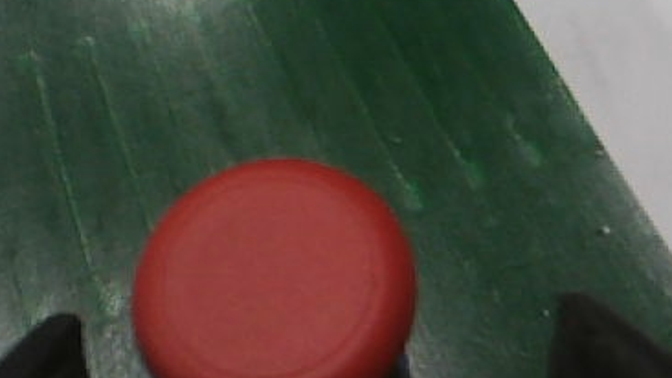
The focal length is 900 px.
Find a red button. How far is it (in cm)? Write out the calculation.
Pixel: (272, 294)
Opposite edges: (134, 298), (414, 298)
Apparent size = 414 - 134 = 280 px
True size ≈ 3.4 cm
Distance from the camera = focal length × true size / apparent size = 900 × 3.4 / 280 = 10.9 cm
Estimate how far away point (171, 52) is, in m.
0.235
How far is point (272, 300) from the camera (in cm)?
10.8
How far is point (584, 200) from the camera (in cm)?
20.2
